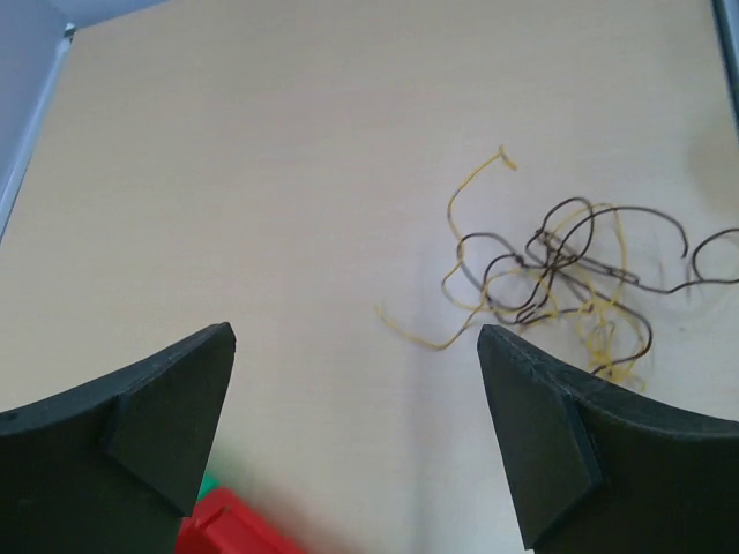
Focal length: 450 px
closer one? the surface at 348,143 / the surface at 590,79 -> The surface at 590,79.
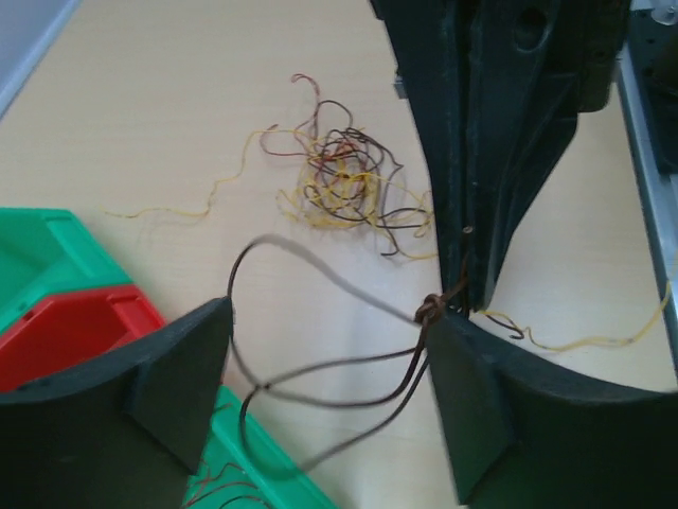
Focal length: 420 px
closer one? the surface at 596,348 / the surface at 228,218 -> The surface at 596,348.
